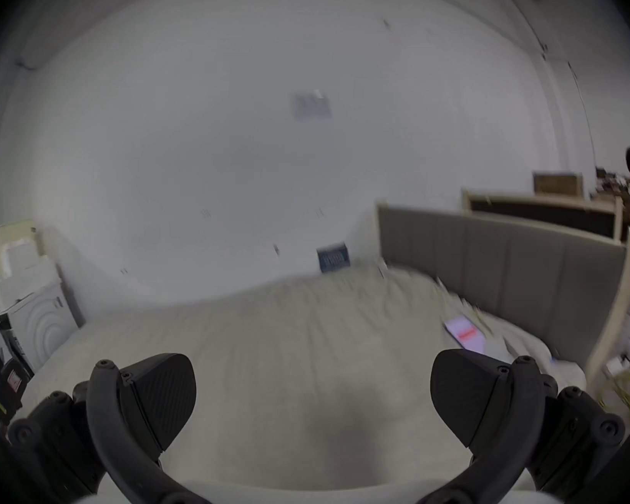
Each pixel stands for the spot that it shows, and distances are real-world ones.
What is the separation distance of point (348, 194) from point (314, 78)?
71.9cm

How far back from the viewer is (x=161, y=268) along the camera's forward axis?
3.470ft

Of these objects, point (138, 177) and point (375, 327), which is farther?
point (138, 177)

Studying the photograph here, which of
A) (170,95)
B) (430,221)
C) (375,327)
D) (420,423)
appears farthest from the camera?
(170,95)

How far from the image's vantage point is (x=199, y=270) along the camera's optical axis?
1.112m

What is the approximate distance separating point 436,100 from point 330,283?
1482 millimetres

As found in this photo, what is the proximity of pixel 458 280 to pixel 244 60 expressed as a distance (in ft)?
4.869

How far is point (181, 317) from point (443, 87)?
223.0cm

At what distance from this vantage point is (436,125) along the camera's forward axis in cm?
120.5

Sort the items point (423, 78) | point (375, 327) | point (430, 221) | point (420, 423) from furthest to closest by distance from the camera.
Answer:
point (423, 78)
point (430, 221)
point (375, 327)
point (420, 423)

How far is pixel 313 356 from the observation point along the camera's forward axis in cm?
54.7

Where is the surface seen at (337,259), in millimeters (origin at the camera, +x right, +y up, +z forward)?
(131, -42, 1270)

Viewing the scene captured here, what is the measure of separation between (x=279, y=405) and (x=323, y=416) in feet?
0.347

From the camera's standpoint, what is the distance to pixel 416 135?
1.193m

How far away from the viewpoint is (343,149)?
1.126 metres

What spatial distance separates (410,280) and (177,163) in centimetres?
124.7

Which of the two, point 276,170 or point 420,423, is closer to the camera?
point 420,423

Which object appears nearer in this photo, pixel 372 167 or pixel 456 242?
pixel 456 242

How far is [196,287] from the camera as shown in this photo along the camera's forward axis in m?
1.130

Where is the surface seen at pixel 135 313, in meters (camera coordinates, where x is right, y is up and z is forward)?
(-1.044, -0.364, 0.959)

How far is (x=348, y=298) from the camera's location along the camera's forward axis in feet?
2.593

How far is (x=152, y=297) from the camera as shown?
1.078 metres

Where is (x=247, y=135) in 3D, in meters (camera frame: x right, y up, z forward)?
(-0.351, 0.604, 1.001)
